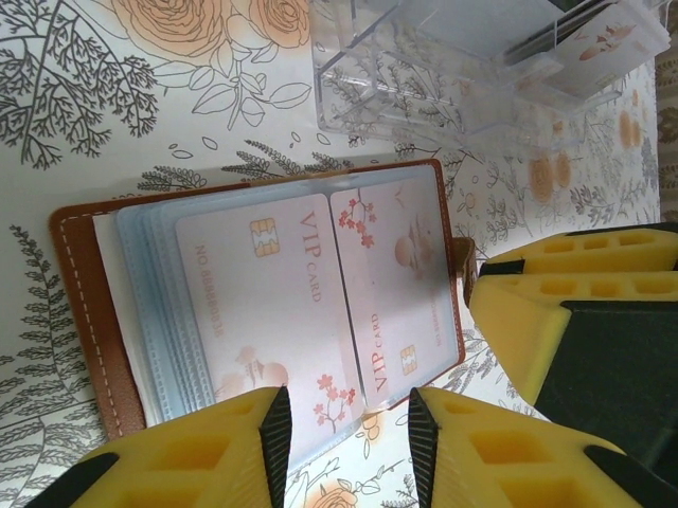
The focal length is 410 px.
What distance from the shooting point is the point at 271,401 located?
8.1 cm

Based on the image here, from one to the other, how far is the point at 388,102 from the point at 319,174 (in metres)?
0.06

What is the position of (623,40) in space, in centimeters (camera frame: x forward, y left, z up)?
(20.4, -14.0, 10.7)

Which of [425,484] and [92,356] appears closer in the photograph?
[425,484]

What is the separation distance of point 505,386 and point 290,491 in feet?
0.53

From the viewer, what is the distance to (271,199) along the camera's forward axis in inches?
5.26

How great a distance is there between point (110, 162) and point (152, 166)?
11 millimetres

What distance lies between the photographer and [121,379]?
0.11 m

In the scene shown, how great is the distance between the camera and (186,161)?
0.13m

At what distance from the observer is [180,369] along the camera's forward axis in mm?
114

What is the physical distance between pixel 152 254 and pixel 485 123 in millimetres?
207

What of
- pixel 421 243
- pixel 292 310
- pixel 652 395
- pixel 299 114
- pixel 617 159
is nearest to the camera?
pixel 652 395

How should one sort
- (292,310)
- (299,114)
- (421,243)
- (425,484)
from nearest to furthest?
(425,484) → (292,310) → (299,114) → (421,243)

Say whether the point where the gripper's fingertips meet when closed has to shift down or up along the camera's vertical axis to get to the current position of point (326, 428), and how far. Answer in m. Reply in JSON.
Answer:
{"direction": "down", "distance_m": 0.028}

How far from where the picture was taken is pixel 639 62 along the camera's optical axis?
0.23m

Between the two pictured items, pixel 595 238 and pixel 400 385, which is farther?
pixel 400 385

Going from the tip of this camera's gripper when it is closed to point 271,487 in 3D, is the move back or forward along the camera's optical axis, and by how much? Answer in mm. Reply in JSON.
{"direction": "back", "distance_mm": 18}

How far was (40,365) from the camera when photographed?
104 mm

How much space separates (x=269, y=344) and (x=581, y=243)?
116 mm

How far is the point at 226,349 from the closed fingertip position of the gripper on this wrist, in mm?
46

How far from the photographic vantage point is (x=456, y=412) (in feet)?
0.25

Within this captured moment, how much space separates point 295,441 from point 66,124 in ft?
0.38

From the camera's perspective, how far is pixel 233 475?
58 mm

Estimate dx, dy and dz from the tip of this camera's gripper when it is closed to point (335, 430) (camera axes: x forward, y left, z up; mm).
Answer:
(57, 4, -30)

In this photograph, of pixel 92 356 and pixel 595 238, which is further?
pixel 595 238

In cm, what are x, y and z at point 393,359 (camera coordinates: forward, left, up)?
(17.1, -2.1, -4.3)

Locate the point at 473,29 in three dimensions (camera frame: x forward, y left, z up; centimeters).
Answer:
(17.1, -5.5, 9.5)
